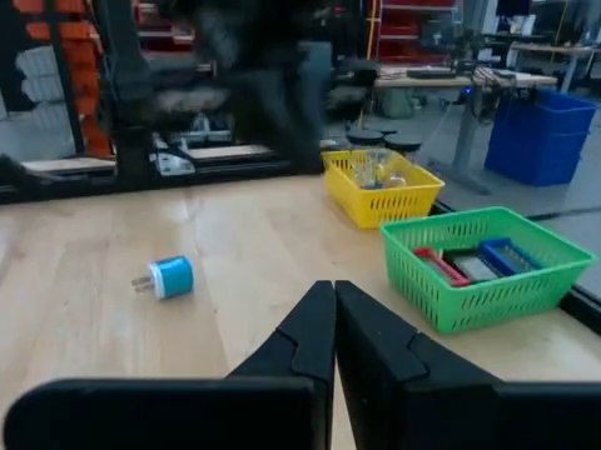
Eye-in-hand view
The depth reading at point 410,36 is 163.1 inches.
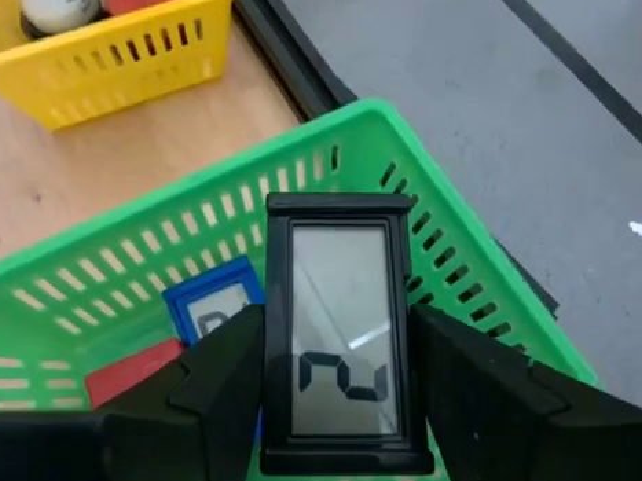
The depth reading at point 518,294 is 4.8 inches.
